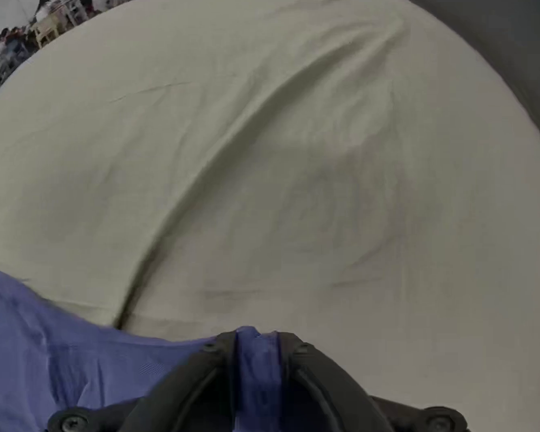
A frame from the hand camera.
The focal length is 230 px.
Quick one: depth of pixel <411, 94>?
0.210 m
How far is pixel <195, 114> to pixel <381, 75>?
0.211 m
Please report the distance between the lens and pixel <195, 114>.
0.187 m
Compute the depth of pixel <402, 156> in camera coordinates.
0.172 m
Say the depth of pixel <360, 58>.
0.233 m
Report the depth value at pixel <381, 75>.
0.219 m
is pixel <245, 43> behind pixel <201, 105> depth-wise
yes
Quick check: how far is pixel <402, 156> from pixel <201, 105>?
0.182 m
